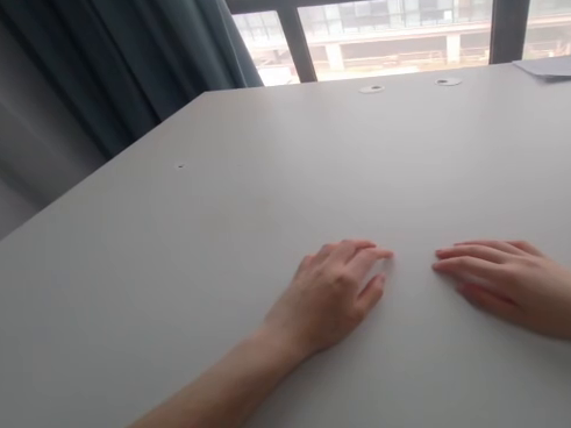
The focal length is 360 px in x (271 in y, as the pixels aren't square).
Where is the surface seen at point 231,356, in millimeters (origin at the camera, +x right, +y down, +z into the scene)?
(-32, 133, 307)

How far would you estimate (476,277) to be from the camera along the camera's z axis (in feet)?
1.002

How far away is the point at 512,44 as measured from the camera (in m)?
1.067

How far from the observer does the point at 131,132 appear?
1.469 meters

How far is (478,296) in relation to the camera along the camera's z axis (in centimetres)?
30.4

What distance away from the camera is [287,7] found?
3.841 feet

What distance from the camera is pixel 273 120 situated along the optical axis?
1.027 metres

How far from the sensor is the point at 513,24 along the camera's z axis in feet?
3.270

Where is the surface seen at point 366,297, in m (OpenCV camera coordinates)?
(0.075, 0.098, 0.339)

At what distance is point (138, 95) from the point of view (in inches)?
53.58

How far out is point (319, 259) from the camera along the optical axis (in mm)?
369

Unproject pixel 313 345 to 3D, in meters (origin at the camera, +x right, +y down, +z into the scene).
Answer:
(0.027, 0.133, 0.311)
